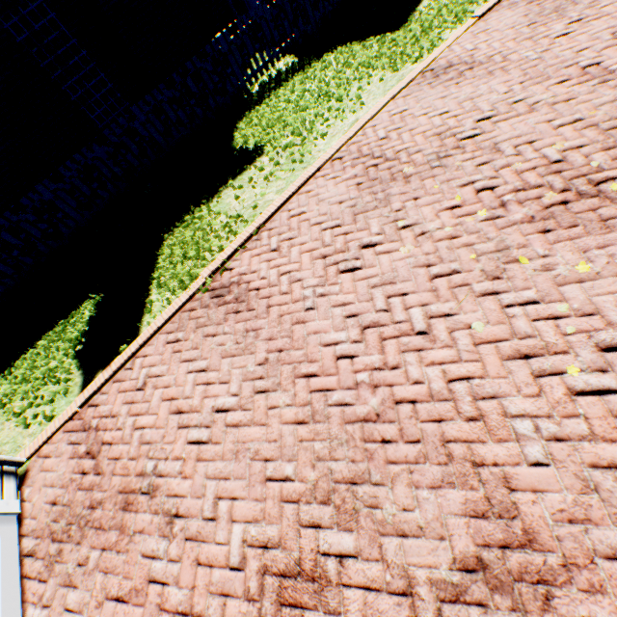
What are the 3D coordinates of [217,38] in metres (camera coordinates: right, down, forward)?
(-2.14, -6.36, 7.25)

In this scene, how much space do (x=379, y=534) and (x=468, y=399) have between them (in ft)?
4.20

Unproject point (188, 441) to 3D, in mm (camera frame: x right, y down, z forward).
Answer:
(-1336, 1475, 3434)

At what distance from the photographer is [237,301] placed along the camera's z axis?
4.33 meters

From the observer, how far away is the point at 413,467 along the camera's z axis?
2.51 meters

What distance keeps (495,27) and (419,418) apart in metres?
7.47

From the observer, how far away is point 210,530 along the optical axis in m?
2.84

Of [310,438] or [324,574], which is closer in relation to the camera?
[324,574]

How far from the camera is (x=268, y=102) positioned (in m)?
7.59

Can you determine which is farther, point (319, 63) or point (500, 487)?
point (319, 63)

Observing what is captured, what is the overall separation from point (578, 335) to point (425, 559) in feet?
7.02

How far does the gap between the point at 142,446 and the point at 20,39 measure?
33.0 ft

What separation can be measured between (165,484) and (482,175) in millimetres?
5136

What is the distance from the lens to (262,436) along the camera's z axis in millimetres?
3135

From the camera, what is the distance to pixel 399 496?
2.44 m

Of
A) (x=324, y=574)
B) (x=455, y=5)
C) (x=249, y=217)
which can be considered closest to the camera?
(x=324, y=574)

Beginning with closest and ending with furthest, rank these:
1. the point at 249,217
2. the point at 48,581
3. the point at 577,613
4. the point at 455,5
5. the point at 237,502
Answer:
the point at 577,613, the point at 237,502, the point at 48,581, the point at 249,217, the point at 455,5

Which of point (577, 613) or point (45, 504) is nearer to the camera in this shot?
point (577, 613)

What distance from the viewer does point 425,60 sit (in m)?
5.99

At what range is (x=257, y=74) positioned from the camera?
28.7 ft

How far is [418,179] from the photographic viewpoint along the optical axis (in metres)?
4.25

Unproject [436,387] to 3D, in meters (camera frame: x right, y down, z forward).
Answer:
(1.14, 0.70, 2.76)

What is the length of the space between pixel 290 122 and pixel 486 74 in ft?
11.6
